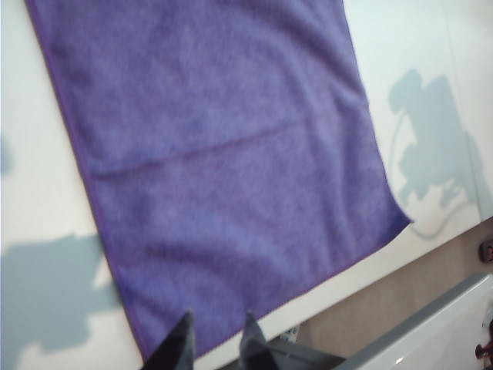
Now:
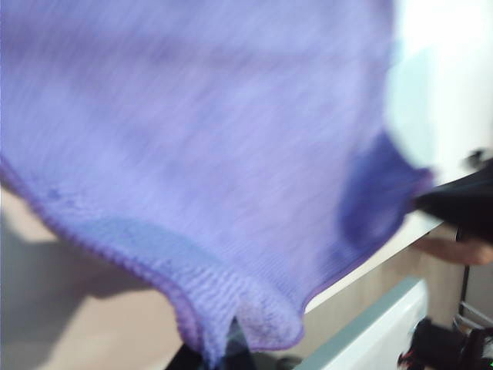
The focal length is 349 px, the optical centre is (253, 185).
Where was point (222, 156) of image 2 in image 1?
[238, 195]
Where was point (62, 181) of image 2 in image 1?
[148, 223]
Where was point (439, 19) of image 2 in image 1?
[419, 47]
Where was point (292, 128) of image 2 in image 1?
[288, 166]
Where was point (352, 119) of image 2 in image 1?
[344, 148]
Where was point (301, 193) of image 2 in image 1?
[308, 210]
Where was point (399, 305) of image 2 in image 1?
[461, 300]
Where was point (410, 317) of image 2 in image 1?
[478, 311]
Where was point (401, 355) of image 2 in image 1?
[477, 349]
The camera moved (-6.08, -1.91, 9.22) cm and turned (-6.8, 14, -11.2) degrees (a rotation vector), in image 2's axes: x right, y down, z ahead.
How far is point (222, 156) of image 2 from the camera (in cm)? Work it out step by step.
Match in image 1: (238, 195)
Lens distortion: small
Without the rotation = (238, 195) rotated by (6.8, -14, 11.2) degrees = (152, 141)
Disparity in x = 152 - 222 = -70 px
Pixels from centre = 152 - 253 = -101 px
Depth = (focal length * move right - pixels from centre * move ahead) / disparity = (349 * (-6.08) - (-101) * 9.22) / (-70) = (-2121.92 - (-931.22)) / (-70) = -1190.7 / (-70) = 17.0 cm
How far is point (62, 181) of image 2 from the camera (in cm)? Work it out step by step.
Match in image 1: (148, 223)
Lens distortion: small
Without the rotation = (148, 223) rotated by (6.8, -14, 11.2) degrees = (44, 151)
Disparity in y = 151 - 181 = -30 px
Pixels from centre = 151 - 185 = -34 px
Depth = (focal length * move down - pixels from centre * move ahead) / disparity = (349 * (-1.91) - (-34) * 9.22) / (-30) = (-666.59 - (-313.48)) / (-30) = -353.11 / (-30) = 11.8 cm
